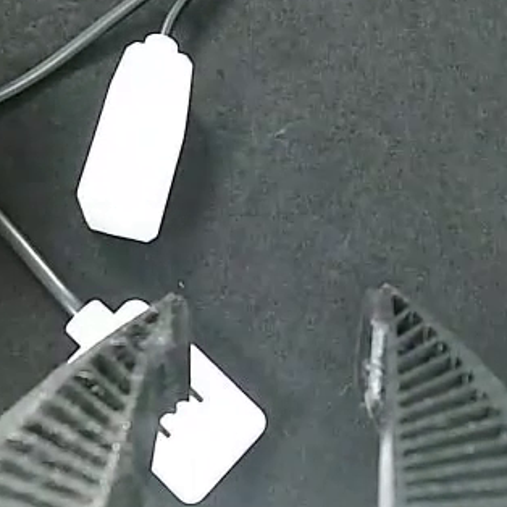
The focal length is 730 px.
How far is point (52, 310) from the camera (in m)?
0.205
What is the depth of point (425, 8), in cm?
23.6
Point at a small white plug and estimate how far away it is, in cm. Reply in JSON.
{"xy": [141, 128], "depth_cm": 19.3}
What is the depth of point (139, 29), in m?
0.225
